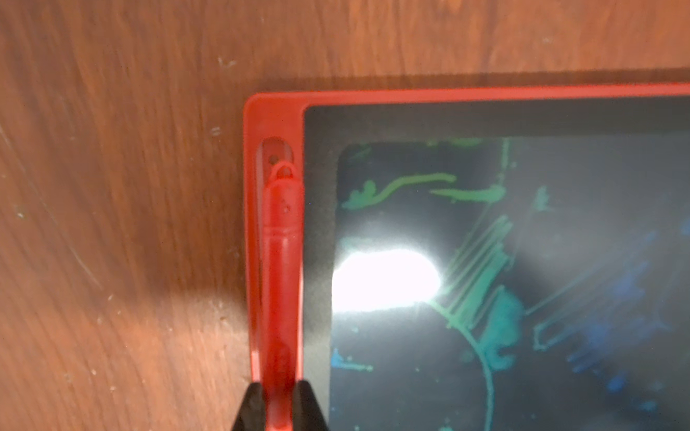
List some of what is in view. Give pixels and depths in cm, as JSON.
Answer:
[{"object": "red stylus", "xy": [282, 276], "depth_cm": 8.1}]

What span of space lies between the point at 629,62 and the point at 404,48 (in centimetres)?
5.8

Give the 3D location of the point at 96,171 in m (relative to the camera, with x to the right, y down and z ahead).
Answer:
(-0.067, -0.011, 0.083)

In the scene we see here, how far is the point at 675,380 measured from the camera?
0.471ft

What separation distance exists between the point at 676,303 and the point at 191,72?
0.158 m

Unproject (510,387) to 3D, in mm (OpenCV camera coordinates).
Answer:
(53, 53, 132)

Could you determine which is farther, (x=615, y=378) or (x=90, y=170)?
(x=615, y=378)

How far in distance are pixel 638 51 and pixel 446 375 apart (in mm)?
100

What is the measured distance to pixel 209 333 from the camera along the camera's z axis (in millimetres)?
108

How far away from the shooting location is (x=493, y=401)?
13.4 cm

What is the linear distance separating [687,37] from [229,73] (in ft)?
0.371

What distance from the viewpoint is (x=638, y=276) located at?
123 millimetres

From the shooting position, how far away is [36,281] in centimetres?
9.1

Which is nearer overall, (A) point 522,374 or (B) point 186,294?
(B) point 186,294

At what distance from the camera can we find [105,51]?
0.073 metres

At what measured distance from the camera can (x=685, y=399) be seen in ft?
0.486

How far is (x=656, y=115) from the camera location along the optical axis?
105 mm
